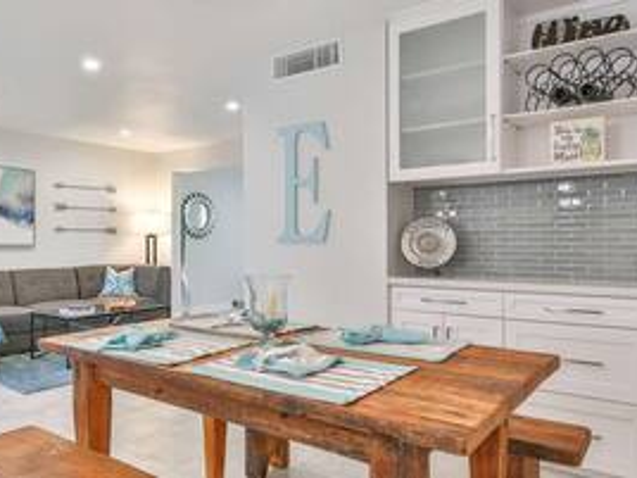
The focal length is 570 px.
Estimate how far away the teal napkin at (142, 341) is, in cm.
183.6
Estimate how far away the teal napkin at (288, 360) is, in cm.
149.3
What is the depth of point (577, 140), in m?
2.73
